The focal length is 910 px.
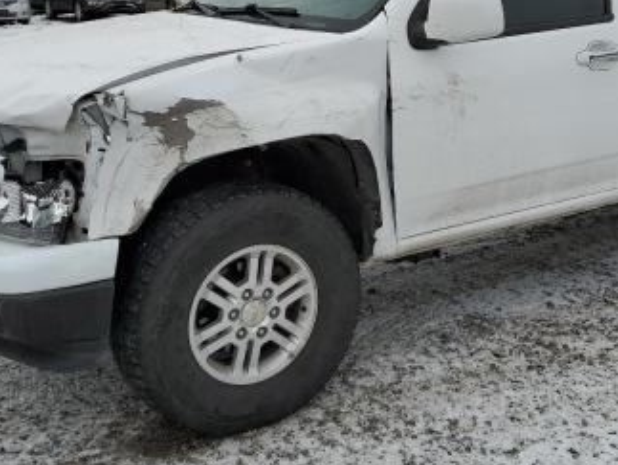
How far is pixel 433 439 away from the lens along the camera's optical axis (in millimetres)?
3083

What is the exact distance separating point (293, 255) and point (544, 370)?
3.73 feet

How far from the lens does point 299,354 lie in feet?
10.5

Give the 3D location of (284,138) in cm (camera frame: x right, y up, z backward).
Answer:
(-8, 31, -299)

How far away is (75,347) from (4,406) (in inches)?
33.4

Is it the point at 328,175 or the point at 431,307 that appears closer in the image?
the point at 328,175

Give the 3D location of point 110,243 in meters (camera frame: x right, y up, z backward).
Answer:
(-0.59, -0.03, -2.81)

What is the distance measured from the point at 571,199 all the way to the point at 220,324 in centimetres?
159

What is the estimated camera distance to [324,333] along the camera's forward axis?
127 inches

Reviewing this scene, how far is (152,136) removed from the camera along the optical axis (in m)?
2.77

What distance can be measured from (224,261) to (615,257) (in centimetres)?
253

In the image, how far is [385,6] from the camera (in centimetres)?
323

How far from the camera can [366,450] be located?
305cm

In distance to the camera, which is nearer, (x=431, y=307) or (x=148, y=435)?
(x=148, y=435)

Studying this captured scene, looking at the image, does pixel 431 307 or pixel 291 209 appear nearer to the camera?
pixel 291 209

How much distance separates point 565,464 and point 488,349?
0.89m

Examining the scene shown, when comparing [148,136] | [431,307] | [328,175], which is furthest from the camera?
[431,307]

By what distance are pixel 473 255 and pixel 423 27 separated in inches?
75.5

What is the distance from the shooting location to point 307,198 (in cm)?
313

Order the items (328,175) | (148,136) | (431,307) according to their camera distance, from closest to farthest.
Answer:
(148,136)
(328,175)
(431,307)

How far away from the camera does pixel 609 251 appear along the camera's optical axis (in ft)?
15.6

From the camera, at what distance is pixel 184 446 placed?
3.18 metres

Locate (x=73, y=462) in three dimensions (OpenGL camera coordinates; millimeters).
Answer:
(-761, -746, -3151)
